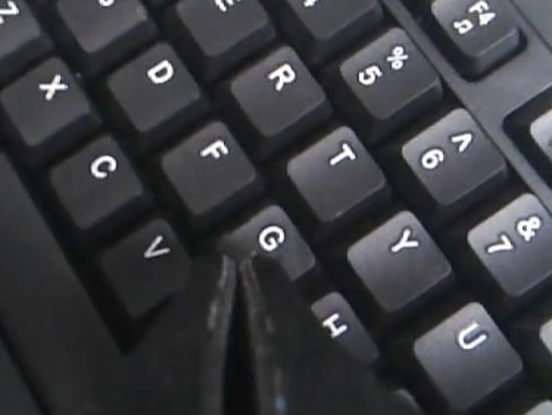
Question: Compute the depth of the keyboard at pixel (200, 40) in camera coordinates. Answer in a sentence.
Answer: The picture puts the keyboard at pixel (200, 40) at a depth of 5.4in.

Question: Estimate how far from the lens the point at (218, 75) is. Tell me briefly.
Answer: The scene depth at the point at (218, 75) is 5.4in.

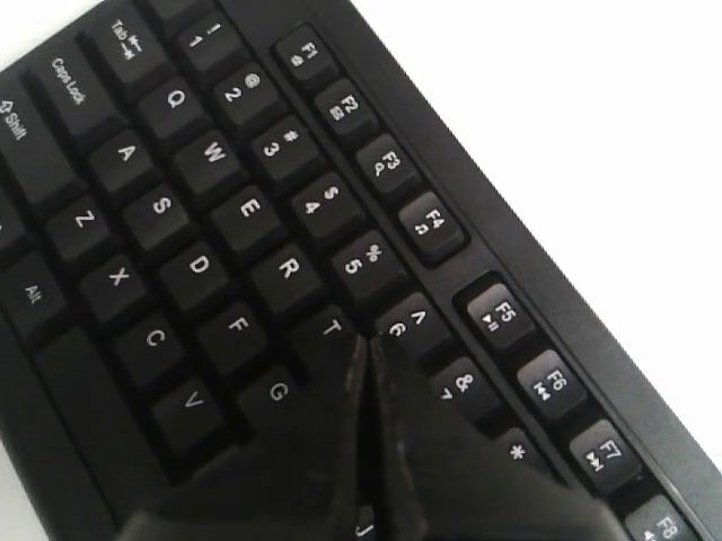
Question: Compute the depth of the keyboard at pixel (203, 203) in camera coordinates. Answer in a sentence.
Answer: The picture puts the keyboard at pixel (203, 203) at a depth of 5.8in.

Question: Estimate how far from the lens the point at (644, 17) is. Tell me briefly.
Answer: The scene depth at the point at (644, 17) is 6.5in.

